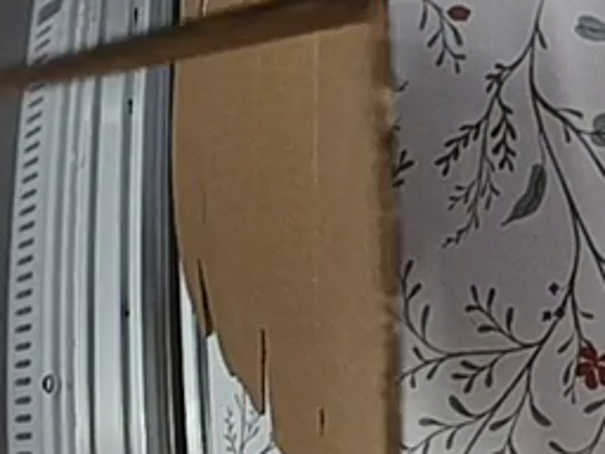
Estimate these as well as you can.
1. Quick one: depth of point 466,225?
I'd estimate 31.8 cm.
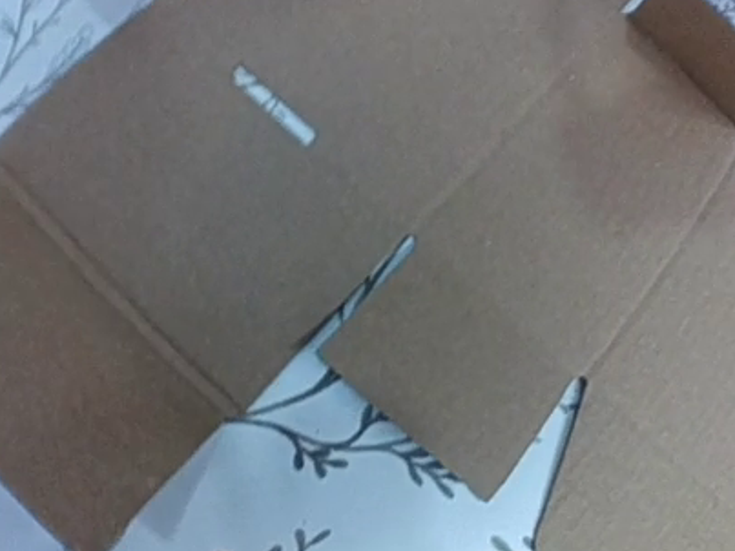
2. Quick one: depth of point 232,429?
I'd estimate 14.6 cm.
